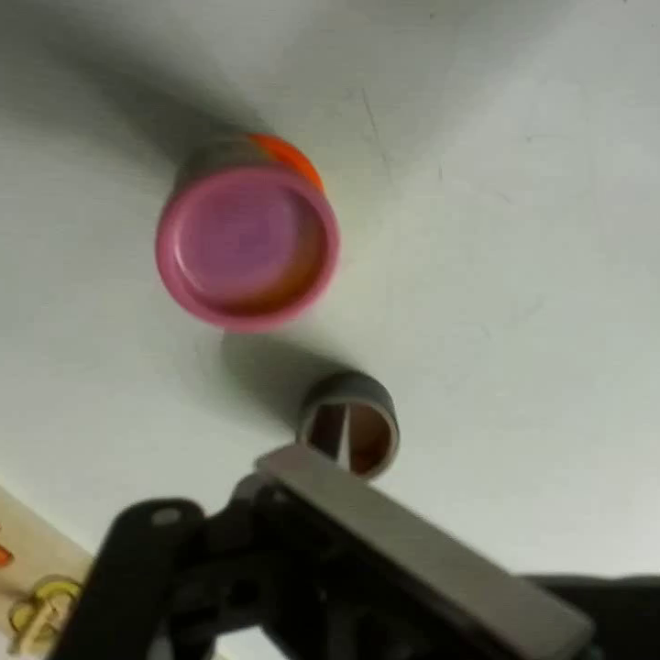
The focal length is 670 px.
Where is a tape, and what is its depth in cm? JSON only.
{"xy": [353, 387], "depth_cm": 29.8}
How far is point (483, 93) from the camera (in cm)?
28.1
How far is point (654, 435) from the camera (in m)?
0.337
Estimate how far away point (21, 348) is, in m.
0.296
